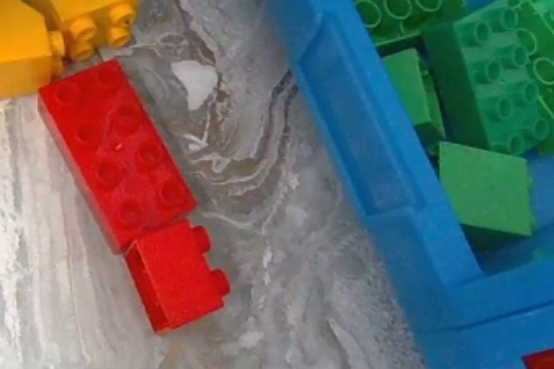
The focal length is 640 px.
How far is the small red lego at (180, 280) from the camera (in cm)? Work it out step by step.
Actual span ≈ 3.1 cm
Edge pixels: (159, 227), (196, 318)
Span in the image = √((196 − 159)² + (318 − 227)²) = 98 px
Depth = focal length × actual span / span in the image = 640 × 3.1 / 98 = 20.2 cm
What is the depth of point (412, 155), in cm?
21.1
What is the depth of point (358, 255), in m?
0.257
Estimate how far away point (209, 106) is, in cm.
26.1
